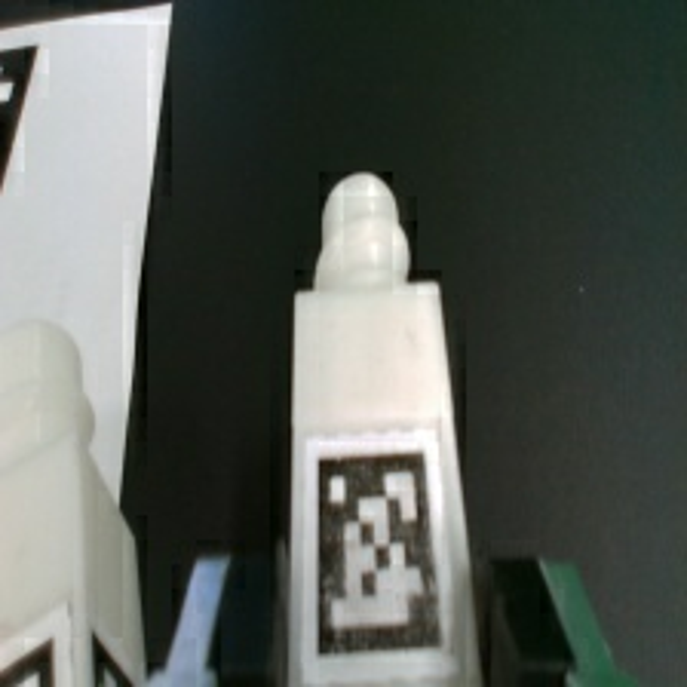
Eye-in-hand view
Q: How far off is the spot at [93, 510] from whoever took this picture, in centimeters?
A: Roughly 9.7cm.
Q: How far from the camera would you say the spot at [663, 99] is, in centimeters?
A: Depth: 17.2cm.
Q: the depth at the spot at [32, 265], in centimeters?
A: 15.1cm or so.
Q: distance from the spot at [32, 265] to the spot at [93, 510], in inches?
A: ~3.1in
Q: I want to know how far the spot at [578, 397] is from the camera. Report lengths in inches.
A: About 5.1in from the camera.
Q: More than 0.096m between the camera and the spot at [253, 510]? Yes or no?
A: yes
